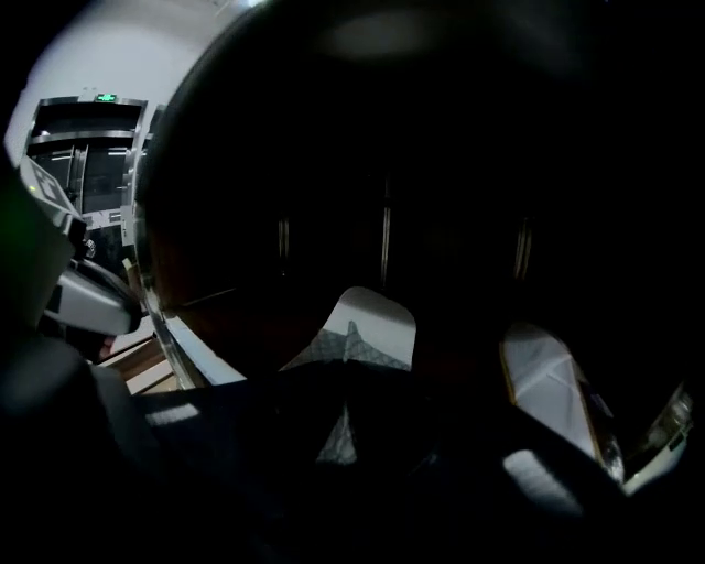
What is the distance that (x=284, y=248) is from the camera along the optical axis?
573 millimetres

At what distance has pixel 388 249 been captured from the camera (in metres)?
0.440

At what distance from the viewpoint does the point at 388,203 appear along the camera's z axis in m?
0.409
